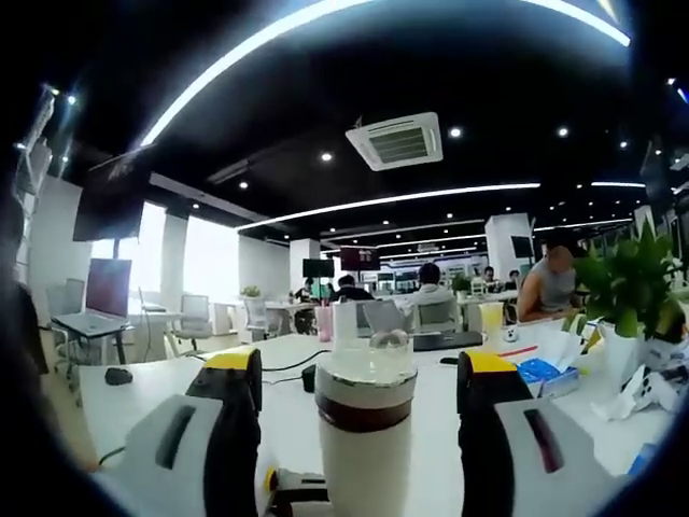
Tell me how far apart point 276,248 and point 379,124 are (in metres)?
5.25

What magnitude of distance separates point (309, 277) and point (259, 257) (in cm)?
251.0

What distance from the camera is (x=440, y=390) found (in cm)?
44.5

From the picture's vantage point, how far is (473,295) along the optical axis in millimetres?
2687

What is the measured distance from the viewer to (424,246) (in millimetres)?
5315

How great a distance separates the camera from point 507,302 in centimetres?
232.2

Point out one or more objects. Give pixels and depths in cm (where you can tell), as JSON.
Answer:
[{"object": "cup", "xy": [364, 452]}, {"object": "silver-rimmed lid", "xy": [366, 379], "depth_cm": 9.0}, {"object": "laptop", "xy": [102, 302]}, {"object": "potted plant", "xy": [633, 285]}]

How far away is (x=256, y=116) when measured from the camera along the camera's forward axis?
7.153ft

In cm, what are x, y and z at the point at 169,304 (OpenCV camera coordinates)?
(-377.3, 107.9, 333.9)

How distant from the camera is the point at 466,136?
2.52m

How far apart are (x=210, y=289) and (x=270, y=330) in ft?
7.82

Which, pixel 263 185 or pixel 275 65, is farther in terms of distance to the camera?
pixel 263 185

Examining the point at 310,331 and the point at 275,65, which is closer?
the point at 275,65

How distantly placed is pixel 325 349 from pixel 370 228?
479.0cm

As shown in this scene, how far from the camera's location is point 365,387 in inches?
3.43

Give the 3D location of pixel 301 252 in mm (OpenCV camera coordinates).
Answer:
(-1489, 46, 6098)

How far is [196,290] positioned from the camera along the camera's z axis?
13.482 feet

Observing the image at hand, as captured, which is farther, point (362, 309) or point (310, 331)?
point (310, 331)
